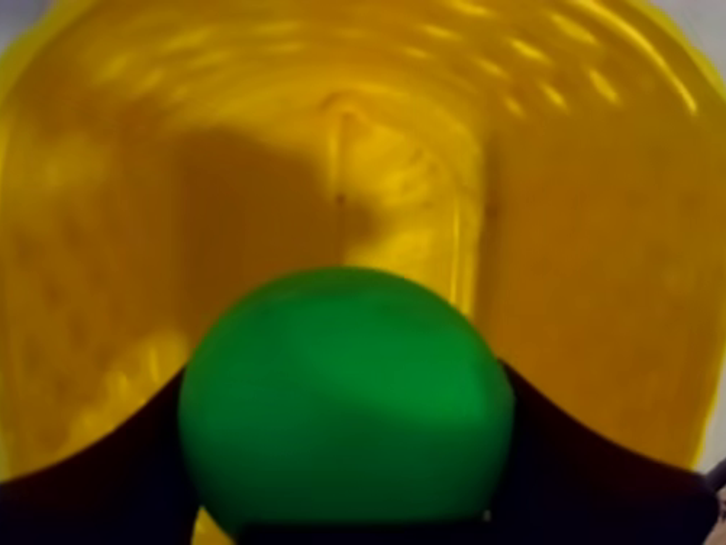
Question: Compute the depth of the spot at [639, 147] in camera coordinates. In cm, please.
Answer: 16.0

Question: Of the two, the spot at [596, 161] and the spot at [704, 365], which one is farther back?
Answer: spot at [596, 161]

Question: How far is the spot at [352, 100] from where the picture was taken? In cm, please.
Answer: 19.9

